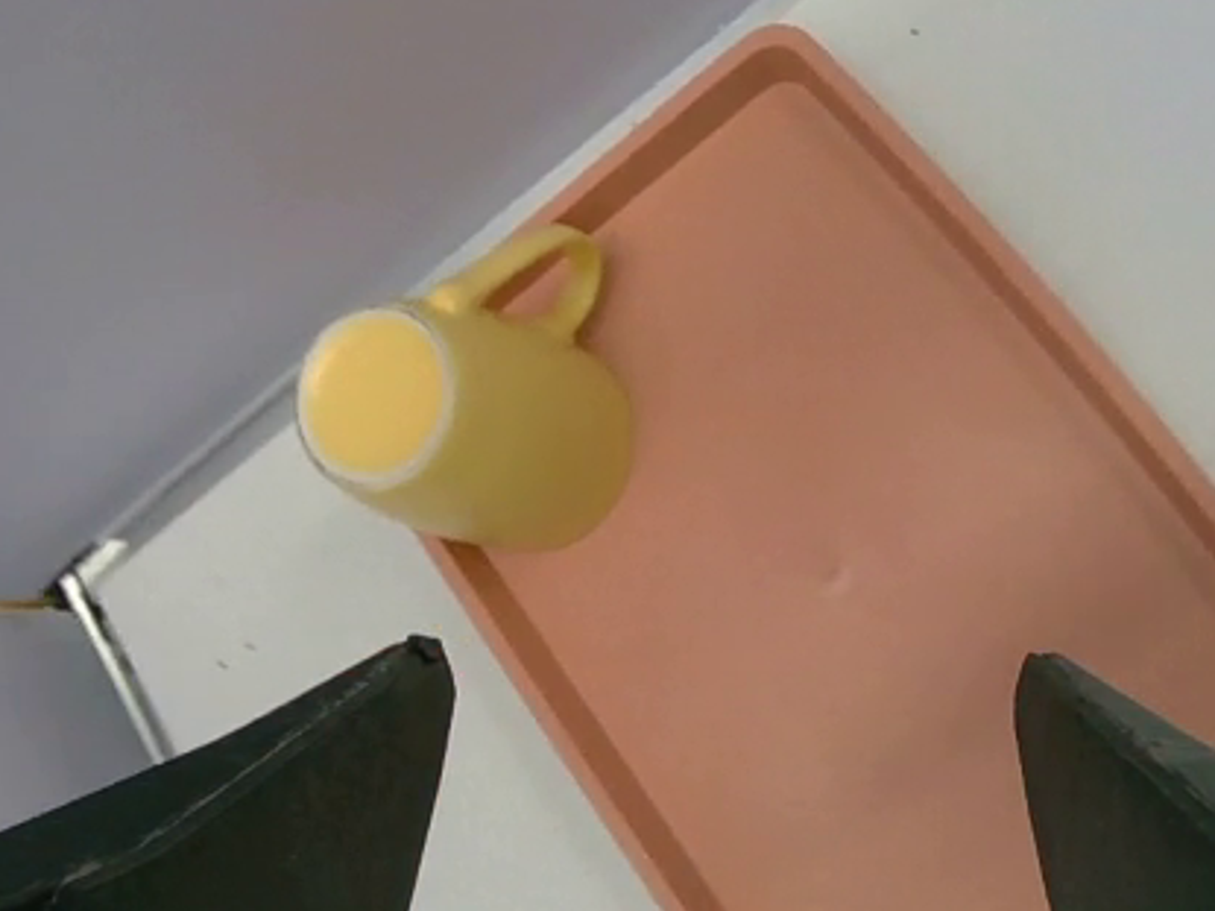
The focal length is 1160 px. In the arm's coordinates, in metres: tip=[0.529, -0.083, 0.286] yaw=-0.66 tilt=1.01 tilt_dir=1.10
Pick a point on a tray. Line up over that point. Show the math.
Tray: pixel (903, 487)
Where the gripper would land: (970, 666)
Offset right in the picture ≈ -0.021 m
Offset up in the picture ≈ 0.062 m
Picture right, in the arm's axes = (cos(yaw), sin(yaw)) = (cos(-0.66), sin(-0.66)) = (0.790, -0.613)
Picture up, in the arm's axes = (-sin(yaw), cos(yaw)) = (0.613, 0.790)
Move = offset right * picture right + offset up * picture up = -0.021 * (0.790, -0.613) + 0.062 * (0.613, 0.790) = (0.021, 0.062) m
New position = tip + move = (0.529, -0.083) + (0.021, 0.062) = (0.550, -0.021) m
Distance to move = sqrt(0.021^2 + 0.062^2) = 0.065 m
Lined up to begin with (within 0.02 m)? 0.065 >= 0.02, so no
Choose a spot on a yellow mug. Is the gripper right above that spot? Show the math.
Yellow mug: pixel (466, 420)
Where the gripper would land: (970, 666)
Offset right in the picture ≈ -0.131 m
Offset up in the picture ≈ 0.071 m
Picture right, in the arm's axes = (cos(yaw), sin(yaw)) = (cos(-0.66), sin(-0.66)) = (0.790, -0.613)
Picture up, in the arm's axes = (-sin(yaw), cos(yaw)) = (0.613, 0.790)
Move = offset right * picture right + offset up * picture up = -0.131 * (0.790, -0.613) + 0.071 * (0.613, 0.790) = (-0.060, 0.136) m
New position = tip + move = (0.529, -0.083) + (-0.060, 0.136) = (0.469, 0.053) m
Distance to move = sqrt((-0.060)^2 + 0.136^2) = 0.149 m
Lined up (within 0.02 m)? 0.149 >= 0.02, so no
